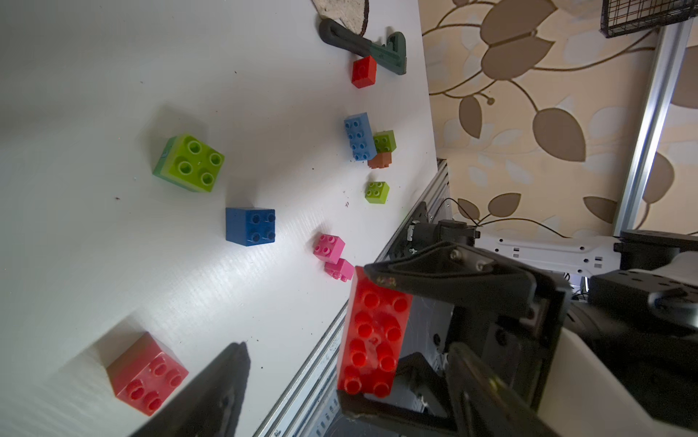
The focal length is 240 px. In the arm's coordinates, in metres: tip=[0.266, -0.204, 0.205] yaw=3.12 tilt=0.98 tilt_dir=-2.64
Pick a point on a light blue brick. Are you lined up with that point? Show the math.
Light blue brick: pixel (359, 136)
Where the gripper would land if lowered straight down: (174, 273)
Offset right in the picture ~ 0.233 m
Offset up in the picture ~ 0.153 m
Picture right, in the arm's axes = (cos(yaw), sin(yaw)) = (cos(3.12), sin(3.12)) = (-1.000, 0.022)
Picture up, in the arm's axes = (-sin(yaw), cos(yaw)) = (-0.022, -1.000)
Move = offset right * picture right + offset up * picture up = 0.233 * (-1.000, 0.022) + 0.153 * (-0.022, -1.000) = (-0.236, -0.148) m
New position = tip + move = (0.266, -0.204) + (-0.236, -0.148) = (0.030, -0.352) m
Distance to move = sqrt((-0.236)**2 + (-0.148)**2) = 0.279 m
Lined up (within 0.02 m)? 0.279 >= 0.02, so no
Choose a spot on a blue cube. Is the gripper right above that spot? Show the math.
Blue cube: pixel (249, 226)
Where the gripper would land if lowered straight down: (174, 273)
Offset right in the picture ~ 0.047 m
Offset up in the picture ~ 0.037 m
Picture right, in the arm's axes = (cos(yaw), sin(yaw)) = (cos(3.12), sin(3.12)) = (-1.000, 0.022)
Picture up, in the arm's axes = (-sin(yaw), cos(yaw)) = (-0.022, -1.000)
Move = offset right * picture right + offset up * picture up = 0.047 * (-1.000, 0.022) + 0.037 * (-0.022, -1.000) = (-0.048, -0.036) m
New position = tip + move = (0.266, -0.204) + (-0.048, -0.036) = (0.218, -0.240) m
Distance to move = sqrt((-0.048)**2 + (-0.036)**2) = 0.060 m
Lined up (within 0.02 m)? 0.060 >= 0.02, so no
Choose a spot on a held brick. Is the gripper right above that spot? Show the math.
Held brick: pixel (374, 336)
Where the gripper would land if lowered straight down: (174, 273)
Offset right in the picture ~ 0.043 m
Offset up in the picture ~ -0.016 m
Picture right, in the arm's axes = (cos(yaw), sin(yaw)) = (cos(3.12), sin(3.12)) = (-1.000, 0.022)
Picture up, in the arm's axes = (-sin(yaw), cos(yaw)) = (-0.022, -1.000)
Move = offset right * picture right + offset up * picture up = 0.043 * (-1.000, 0.022) + (-0.016) * (-0.022, -1.000) = (-0.043, 0.017) m
New position = tip + move = (0.266, -0.204) + (-0.043, 0.017) = (0.223, -0.187) m
Distance to move = sqrt((-0.043)**2 + 0.017**2) = 0.046 m
Lined up (within 0.02 m)? 0.046 >= 0.02, so no
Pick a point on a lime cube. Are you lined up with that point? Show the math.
Lime cube: pixel (188, 162)
Where the gripper would land if lowered straight down: (174, 273)
Offset right in the picture ~ -0.004 m
Offset up in the picture ~ 0.084 m
Picture right, in the arm's axes = (cos(yaw), sin(yaw)) = (cos(3.12), sin(3.12)) = (-1.000, 0.022)
Picture up, in the arm's axes = (-sin(yaw), cos(yaw)) = (-0.022, -1.000)
Move = offset right * picture right + offset up * picture up = -0.004 * (-1.000, 0.022) + 0.084 * (-0.022, -1.000) = (0.002, -0.084) m
New position = tip + move = (0.266, -0.204) + (0.002, -0.084) = (0.268, -0.288) m
Distance to move = sqrt(0.002**2 + (-0.084)**2) = 0.084 m
Lined up (within 0.02 m)? 0.084 >= 0.02, so no
